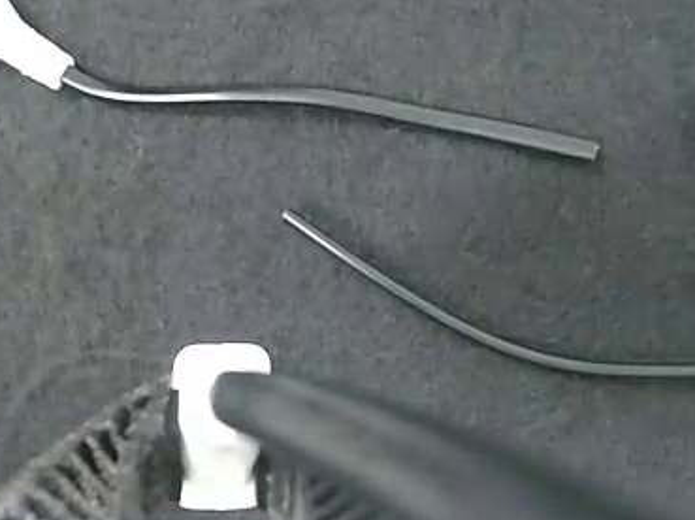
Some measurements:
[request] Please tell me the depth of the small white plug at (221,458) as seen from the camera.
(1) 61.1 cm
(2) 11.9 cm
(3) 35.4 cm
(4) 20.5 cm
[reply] 2
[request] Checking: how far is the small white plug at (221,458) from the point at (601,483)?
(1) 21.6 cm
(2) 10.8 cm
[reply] 2
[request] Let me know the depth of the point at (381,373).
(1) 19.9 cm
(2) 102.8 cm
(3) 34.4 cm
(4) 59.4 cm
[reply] 1
